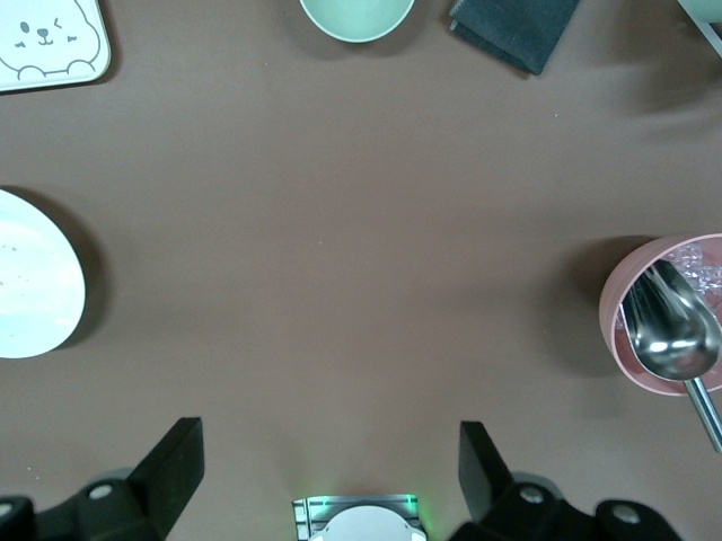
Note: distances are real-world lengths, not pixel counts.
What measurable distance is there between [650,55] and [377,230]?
35.9 cm

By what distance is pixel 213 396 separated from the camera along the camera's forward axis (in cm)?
61.4

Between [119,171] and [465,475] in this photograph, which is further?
[119,171]

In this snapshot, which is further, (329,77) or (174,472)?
(329,77)

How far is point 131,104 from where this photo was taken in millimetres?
492

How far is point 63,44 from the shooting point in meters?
0.469

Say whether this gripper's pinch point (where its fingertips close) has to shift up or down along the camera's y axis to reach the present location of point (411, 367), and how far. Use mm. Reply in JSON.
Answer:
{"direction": "down", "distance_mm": 72}

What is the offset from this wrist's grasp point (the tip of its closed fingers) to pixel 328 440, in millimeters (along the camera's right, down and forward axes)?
(-40, 186, 474)

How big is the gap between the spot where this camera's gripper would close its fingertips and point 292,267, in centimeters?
40.3

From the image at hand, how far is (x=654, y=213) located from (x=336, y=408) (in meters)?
0.486

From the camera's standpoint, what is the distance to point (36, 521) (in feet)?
0.336

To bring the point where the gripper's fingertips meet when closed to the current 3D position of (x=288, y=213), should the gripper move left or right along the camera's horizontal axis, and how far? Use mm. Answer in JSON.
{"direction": "left", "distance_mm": 81}

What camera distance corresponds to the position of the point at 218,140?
0.505 meters

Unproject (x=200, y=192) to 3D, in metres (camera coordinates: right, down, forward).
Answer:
(-0.197, -0.096, 0.524)

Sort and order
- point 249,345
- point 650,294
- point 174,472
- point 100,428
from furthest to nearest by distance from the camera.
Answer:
point 100,428
point 249,345
point 650,294
point 174,472

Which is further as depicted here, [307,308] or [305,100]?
[307,308]

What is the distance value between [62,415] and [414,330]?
20.50 inches

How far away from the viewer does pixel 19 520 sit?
0.318 ft

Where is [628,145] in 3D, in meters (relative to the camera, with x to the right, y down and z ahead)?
(0.311, -0.148, 0.507)

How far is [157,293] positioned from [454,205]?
395mm

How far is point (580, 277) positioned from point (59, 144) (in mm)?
656

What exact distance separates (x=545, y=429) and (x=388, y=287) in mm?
322

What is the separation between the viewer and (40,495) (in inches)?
26.34

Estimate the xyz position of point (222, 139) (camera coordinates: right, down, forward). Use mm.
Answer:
(-163, -154, 504)

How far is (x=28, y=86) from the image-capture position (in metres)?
0.482

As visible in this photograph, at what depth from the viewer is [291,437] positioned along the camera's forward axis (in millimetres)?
636

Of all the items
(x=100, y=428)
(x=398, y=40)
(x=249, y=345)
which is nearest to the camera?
(x=398, y=40)
